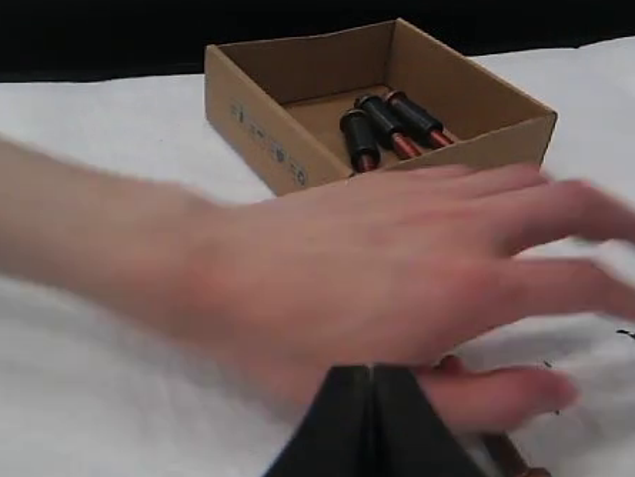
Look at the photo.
> pixel [598, 79] or pixel [364, 240] nearer to camera
pixel [364, 240]
> Guess how far pixel [385, 443] is from the lens. (in meters)
0.091
> Estimate the true distance between pixel [612, 210] and pixel [597, 394]. (in meters)
0.089
> How far off is pixel [598, 79] from pixel [347, 14], in meters?
0.207
> Check if pixel [347, 14] is closer to camera than pixel [597, 394].
Nope.
> What is the true 3D distance from pixel [385, 443] to pixel [140, 296], in meters?
0.154
> Estimate how far from the lens pixel [612, 210] is. (in meters)
0.249
> In this picture, how far from the camera is pixel [140, 296], in meters?
0.230
